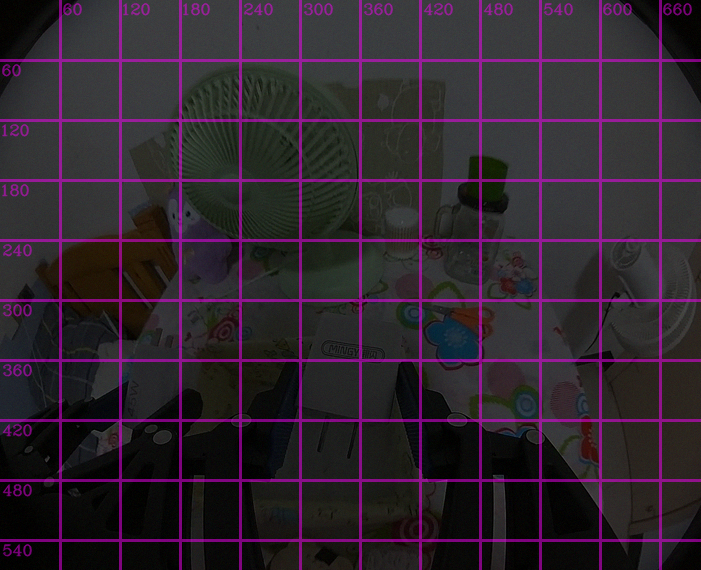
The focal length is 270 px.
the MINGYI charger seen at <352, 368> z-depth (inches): 4.3
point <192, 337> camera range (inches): 14.9
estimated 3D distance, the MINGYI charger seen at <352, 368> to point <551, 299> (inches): 29.7
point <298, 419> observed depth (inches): 10.7
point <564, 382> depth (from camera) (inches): 10.0
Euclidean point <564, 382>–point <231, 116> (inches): 18.1
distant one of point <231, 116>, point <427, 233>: point <427, 233>
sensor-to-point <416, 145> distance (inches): 14.7
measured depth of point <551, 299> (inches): 23.7
